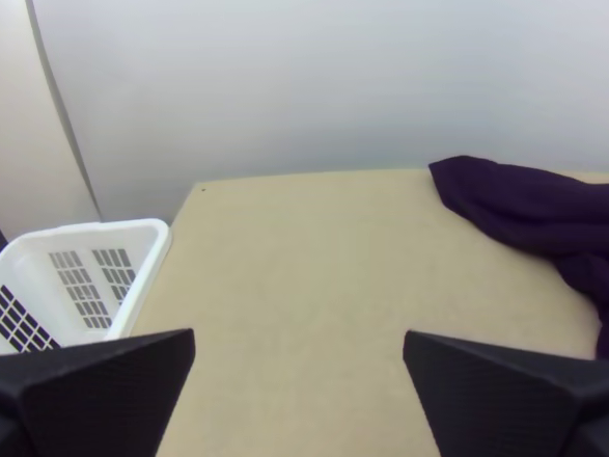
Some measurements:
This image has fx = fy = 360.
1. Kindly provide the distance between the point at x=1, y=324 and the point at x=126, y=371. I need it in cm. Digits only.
68.2
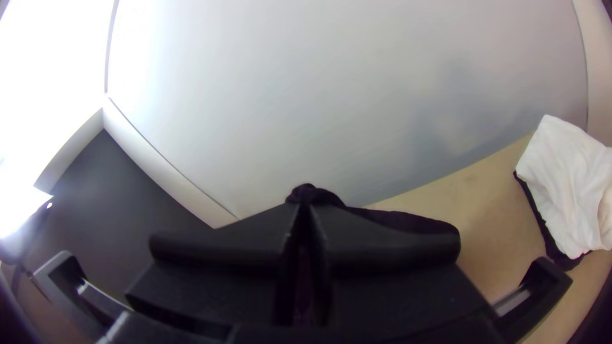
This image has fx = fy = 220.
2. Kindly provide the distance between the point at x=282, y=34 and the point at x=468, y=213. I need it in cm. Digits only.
60.2
